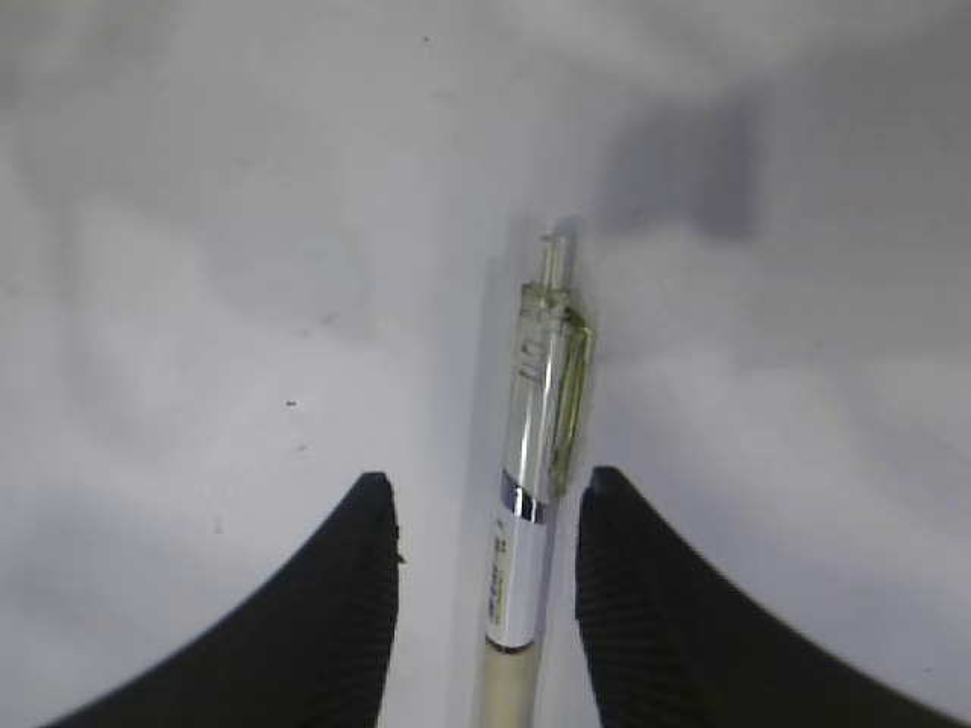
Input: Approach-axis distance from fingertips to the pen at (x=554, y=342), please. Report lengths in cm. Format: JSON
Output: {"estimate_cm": 4.2}
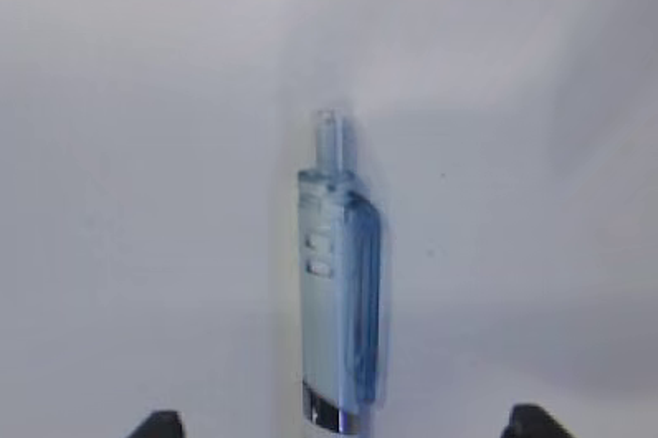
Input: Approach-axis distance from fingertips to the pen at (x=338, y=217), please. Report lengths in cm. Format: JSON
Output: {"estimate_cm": 4.1}
